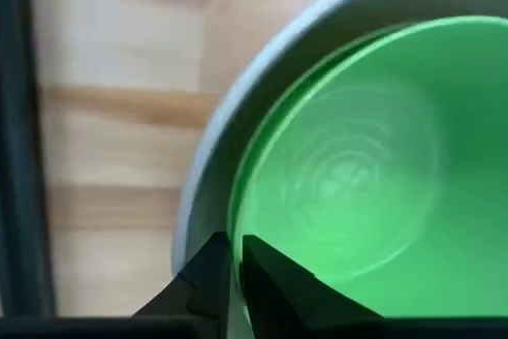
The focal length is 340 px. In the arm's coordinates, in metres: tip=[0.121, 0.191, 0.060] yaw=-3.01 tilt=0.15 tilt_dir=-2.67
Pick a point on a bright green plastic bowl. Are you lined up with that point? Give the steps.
Bright green plastic bowl: pixel (384, 179)
Spot straight below the gripper: (208, 189)
Error right in the image ≈ 0.080 m
Error up in the image ≈ 0.009 m
Image right, in the arm's axes = (cos(yaw), sin(yaw)) = (cos(-3.01), sin(-3.01)) = (-0.991, -0.131)
Image up, in the arm's axes = (-sin(yaw), cos(yaw)) = (0.131, -0.991)
Move = error right * image right + error up * image up = 0.080 * (-0.991, -0.131) + 0.009 * (0.131, -0.991) = (-0.078, -0.019) m
Goal = tip + move = (0.121, 0.191) + (-0.078, -0.019) = (0.043, 0.172) m
Distance to move = sqrt((-0.078)^2 + (-0.019)^2) = 0.080 m
Lined up (within 0.02 m)? 0.080 >= 0.02, so no
